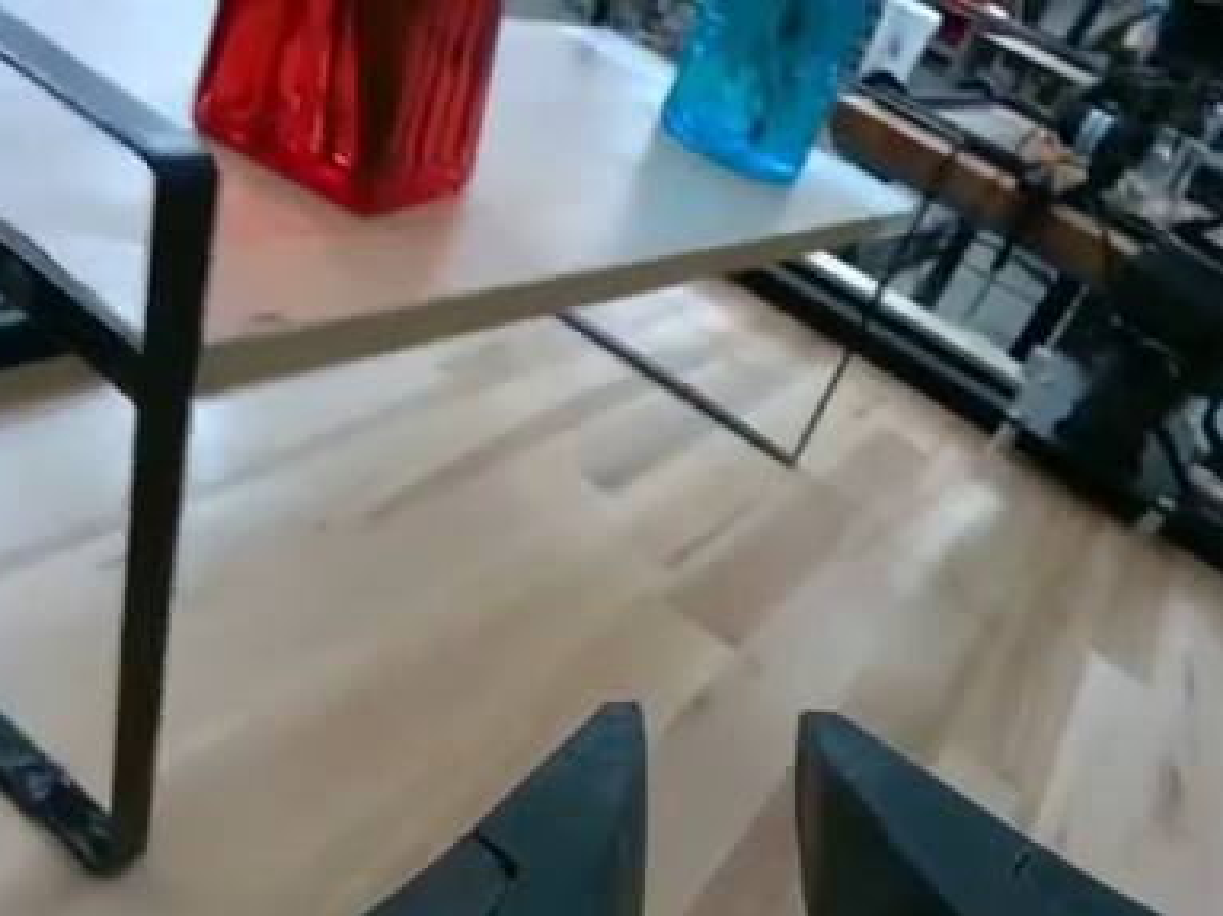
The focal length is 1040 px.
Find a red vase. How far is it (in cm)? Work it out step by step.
Position in the image: (346, 81)
Edges: (196, 106), (483, 106)
Apparent size = 483 - 196 = 287 px
True size ≈ 6.9 cm
Depth = focal length * true size / apparent size = 1040 * 6.9 / 287 = 25.0 cm
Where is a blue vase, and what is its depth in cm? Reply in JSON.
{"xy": [771, 122], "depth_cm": 40.6}
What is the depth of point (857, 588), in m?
0.486
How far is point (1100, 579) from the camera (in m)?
0.583
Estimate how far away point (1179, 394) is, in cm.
65.7
